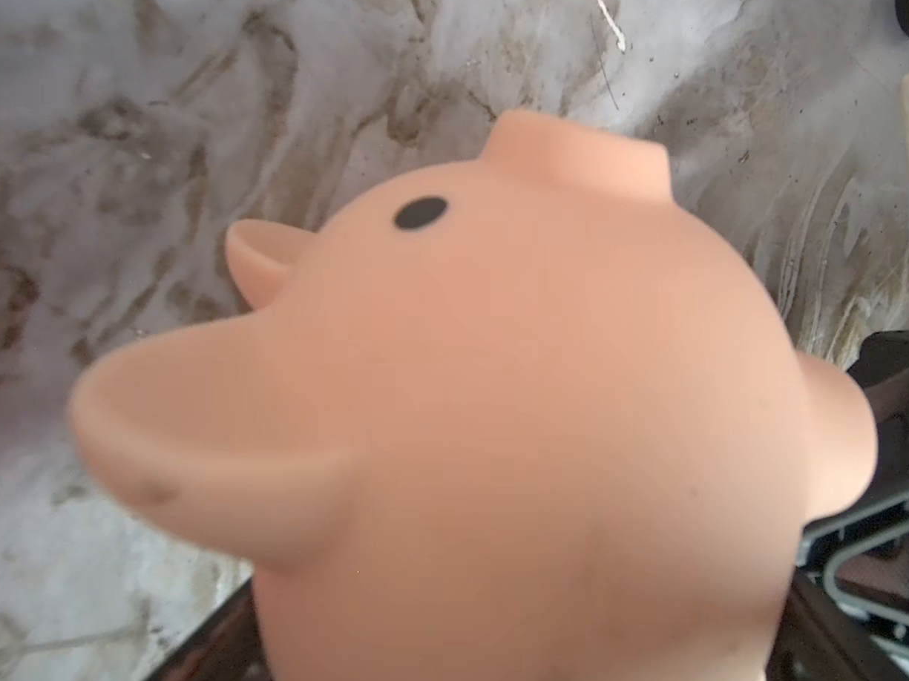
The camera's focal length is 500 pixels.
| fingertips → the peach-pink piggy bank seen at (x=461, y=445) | 5.3 centimeters. |
